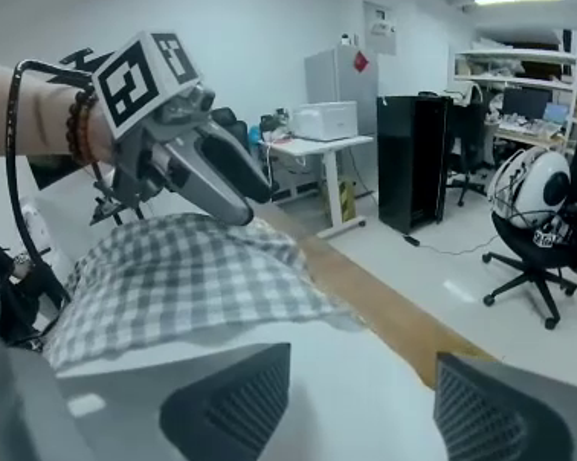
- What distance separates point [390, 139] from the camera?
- It's roughly 56.3 in from the lens.
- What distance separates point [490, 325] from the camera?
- It's roughly 31.9 in from the lens.
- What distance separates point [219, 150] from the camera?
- It's roughly 10.6 in from the lens.
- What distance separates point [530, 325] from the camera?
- It's roughly 27.7 in from the lens.
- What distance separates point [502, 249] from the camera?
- It's roughly 46.5 in from the lens.
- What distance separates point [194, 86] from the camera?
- It's roughly 8.4 in from the lens.
